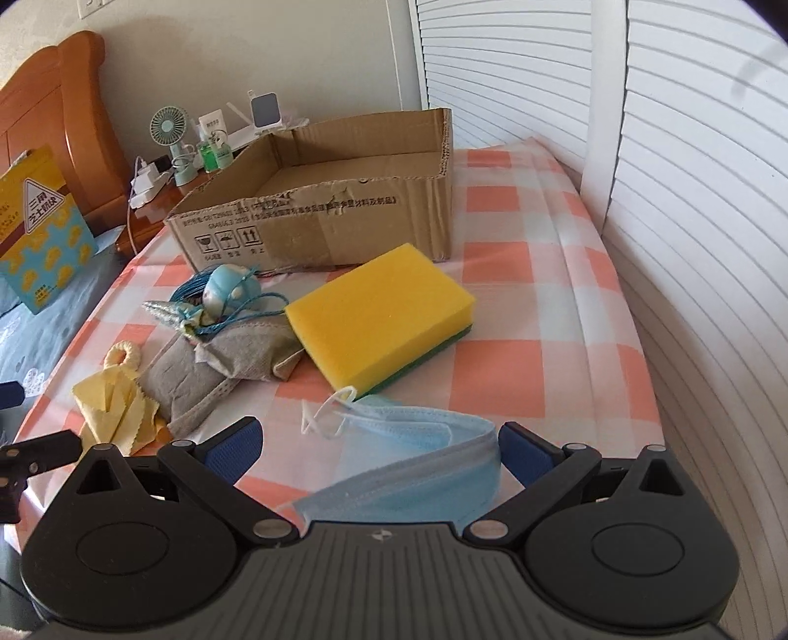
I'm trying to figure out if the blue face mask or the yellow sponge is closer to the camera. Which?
the blue face mask
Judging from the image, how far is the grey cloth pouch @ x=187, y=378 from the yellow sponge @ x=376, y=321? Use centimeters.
14.1 cm
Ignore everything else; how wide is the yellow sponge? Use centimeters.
9.8 cm
